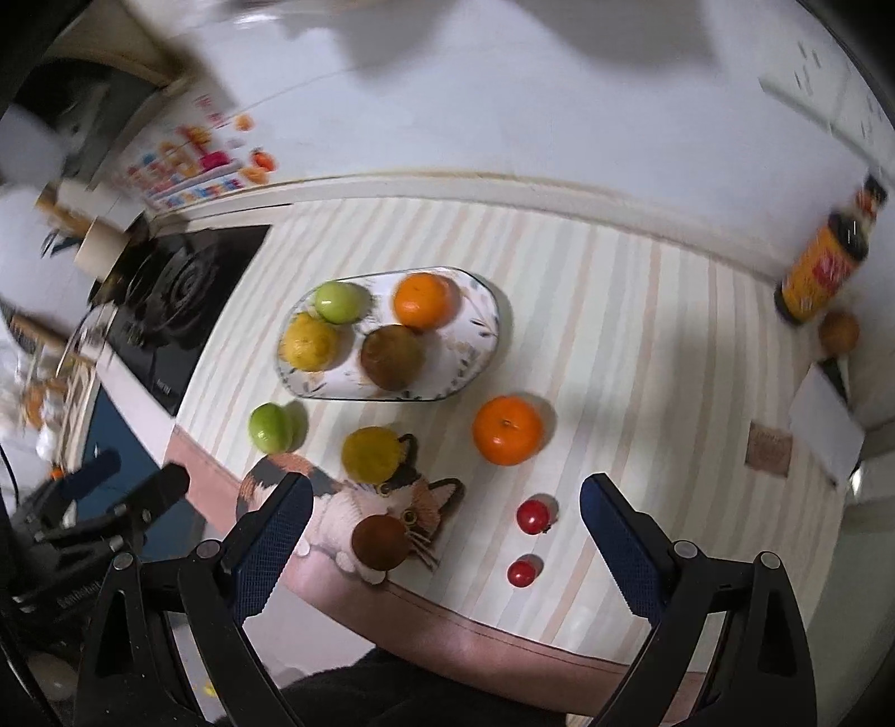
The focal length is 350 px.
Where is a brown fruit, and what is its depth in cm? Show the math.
Location: (392, 357)
Edges: (370, 334), (414, 378)
Apparent size = √((414 − 370)² + (378 − 334)²) = 62 px
Physical size ≈ 6.0 cm
Depth = focal length × physical size / apparent size = 350 × 6.0 / 62 = 33.9 cm
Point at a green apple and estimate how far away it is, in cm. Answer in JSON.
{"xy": [340, 303], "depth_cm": 36.7}
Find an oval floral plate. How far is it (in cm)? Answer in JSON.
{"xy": [461, 347], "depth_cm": 35.6}
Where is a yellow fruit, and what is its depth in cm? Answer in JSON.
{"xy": [309, 347], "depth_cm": 34.3}
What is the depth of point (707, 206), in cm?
27.3
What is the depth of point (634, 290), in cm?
33.7
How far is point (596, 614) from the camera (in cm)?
24.2
